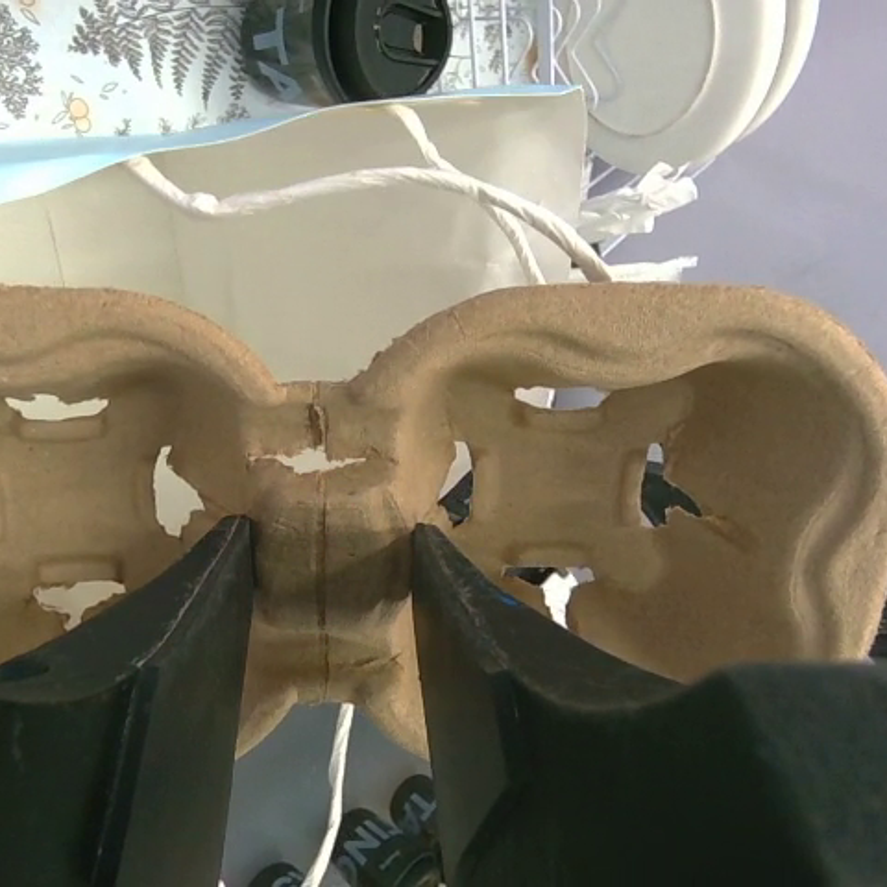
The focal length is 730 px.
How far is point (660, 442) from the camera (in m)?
0.162
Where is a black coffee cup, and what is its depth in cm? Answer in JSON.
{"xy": [320, 54], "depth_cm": 35.9}
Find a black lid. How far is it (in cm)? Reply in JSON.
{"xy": [390, 45], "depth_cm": 36.9}
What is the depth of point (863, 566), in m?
0.135
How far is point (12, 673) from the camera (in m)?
0.073
